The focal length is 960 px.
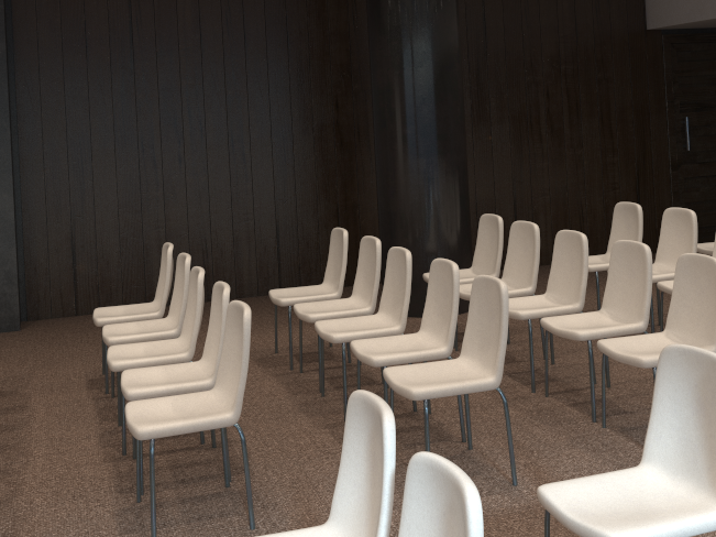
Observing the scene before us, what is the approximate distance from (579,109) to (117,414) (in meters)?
6.34

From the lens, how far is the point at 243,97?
9.16 metres

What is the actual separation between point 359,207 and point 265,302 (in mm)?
1360

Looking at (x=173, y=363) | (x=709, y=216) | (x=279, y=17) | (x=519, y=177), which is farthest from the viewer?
(x=709, y=216)

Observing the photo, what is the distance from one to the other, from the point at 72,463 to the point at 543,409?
2573mm

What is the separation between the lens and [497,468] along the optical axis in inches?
190

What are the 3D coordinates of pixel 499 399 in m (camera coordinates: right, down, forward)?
(0.83, 0.75, 5.88)

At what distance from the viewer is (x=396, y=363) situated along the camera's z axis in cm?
508

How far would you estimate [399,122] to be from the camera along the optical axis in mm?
7957

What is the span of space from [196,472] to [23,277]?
4522 mm

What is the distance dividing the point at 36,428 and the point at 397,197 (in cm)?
353

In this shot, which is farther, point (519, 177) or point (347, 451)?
point (519, 177)

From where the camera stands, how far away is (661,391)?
134 inches

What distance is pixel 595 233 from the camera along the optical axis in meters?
10.6

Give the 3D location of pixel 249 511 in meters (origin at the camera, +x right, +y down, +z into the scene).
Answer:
(-0.46, 1.00, 4.27)

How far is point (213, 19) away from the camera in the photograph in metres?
8.96

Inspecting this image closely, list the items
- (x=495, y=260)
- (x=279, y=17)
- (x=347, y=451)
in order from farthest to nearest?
(x=279, y=17) → (x=495, y=260) → (x=347, y=451)

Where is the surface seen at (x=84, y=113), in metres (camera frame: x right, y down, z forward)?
(-2.52, -1.41, 8.70)

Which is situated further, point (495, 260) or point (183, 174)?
point (183, 174)

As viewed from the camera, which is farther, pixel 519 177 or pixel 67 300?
pixel 519 177

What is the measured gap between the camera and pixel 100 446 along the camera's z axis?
5400 millimetres

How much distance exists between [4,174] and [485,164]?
187 inches

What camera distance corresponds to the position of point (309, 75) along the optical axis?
933cm
